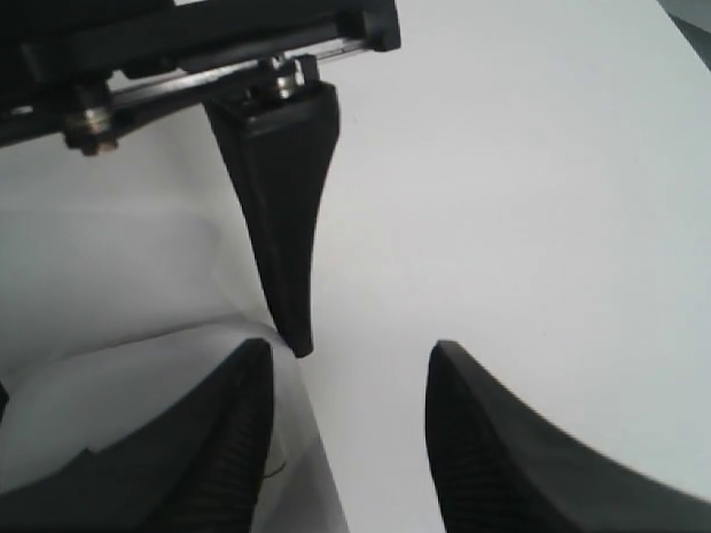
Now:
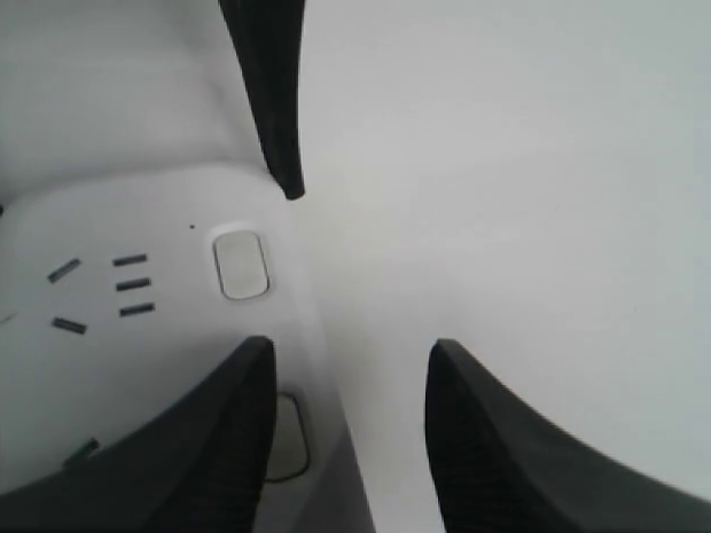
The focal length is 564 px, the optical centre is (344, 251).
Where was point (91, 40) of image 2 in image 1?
[84, 188]
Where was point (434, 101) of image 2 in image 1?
[420, 232]
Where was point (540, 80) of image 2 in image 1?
[516, 207]
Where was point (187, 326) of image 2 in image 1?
hidden
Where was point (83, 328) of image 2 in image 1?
hidden
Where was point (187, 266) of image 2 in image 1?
hidden
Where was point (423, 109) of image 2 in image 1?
[412, 241]
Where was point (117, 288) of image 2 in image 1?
hidden
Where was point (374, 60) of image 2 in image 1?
[361, 193]
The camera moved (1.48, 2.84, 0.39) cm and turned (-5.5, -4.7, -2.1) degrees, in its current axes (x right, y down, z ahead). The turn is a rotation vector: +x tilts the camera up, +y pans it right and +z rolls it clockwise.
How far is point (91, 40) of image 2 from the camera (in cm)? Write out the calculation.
In image 1: (84, 188)
Lens distortion: small
Corrected for the turn = (84, 188) rotated by (5.5, 4.7, 2.1) degrees = (138, 127)
Parallax in y = 127 − 40 = 87 px
Pixels from centre = 127 − 251 = -124 px
Depth = (focal length × move down − pixels from centre × move ahead) ÷ parallax = (564 × 2.84 − (-124) × 0.39) ÷ 87 = (1601.76 − (-48.36)) ÷ 87 = 1650.12 ÷ 87 = 19.0 cm
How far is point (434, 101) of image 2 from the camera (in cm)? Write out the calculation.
In image 1: (420, 232)
Lens distortion: small
Corrected for the turn = (420, 232) rotated by (5.5, 4.7, 2.1) degrees = (470, 180)
Parallax in y = 180 − 101 = 79 px
Pixels from centre = 180 − 251 = -71 px
Depth = (focal length × move down − pixels from centre × move ahead) ÷ parallax = (564 × 2.84 − (-71) × 0.39) ÷ 79 = (1601.76 − (-27.69)) ÷ 79 = 1629.45 ÷ 79 = 20.6 cm
